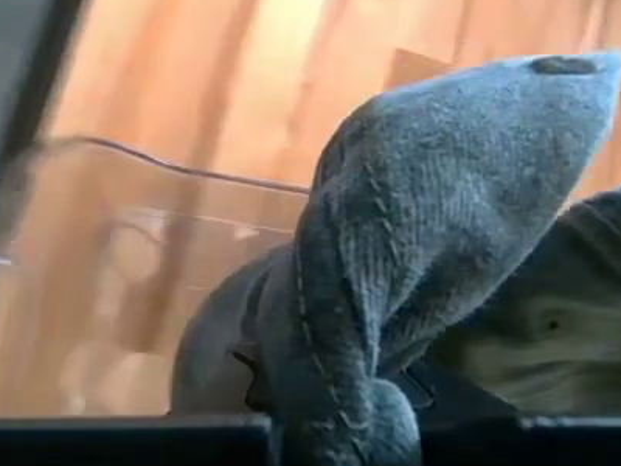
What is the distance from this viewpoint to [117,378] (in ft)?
0.874

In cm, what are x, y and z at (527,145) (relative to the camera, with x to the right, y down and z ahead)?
(3.6, -1.5, 8.7)

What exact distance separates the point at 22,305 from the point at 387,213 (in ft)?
0.819

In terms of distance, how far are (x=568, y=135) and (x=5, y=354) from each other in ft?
0.911

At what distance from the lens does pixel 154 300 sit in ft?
0.900

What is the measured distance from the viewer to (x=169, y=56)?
0.947 feet

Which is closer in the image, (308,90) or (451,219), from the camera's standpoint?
(451,219)

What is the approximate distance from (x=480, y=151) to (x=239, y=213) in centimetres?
21.5

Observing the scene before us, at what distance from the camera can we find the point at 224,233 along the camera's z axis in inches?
11.28

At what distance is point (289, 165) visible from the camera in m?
0.298

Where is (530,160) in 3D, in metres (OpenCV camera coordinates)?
(0.036, -0.012, 0.086)

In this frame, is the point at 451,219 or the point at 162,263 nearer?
the point at 451,219

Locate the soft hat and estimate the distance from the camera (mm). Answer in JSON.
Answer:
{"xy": [444, 253], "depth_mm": 82}

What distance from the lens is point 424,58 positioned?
1.061ft

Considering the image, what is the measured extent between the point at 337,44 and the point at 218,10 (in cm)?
7.6

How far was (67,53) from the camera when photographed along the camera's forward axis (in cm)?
28.0

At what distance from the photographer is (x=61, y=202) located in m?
0.268

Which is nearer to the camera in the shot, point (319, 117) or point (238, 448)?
point (238, 448)
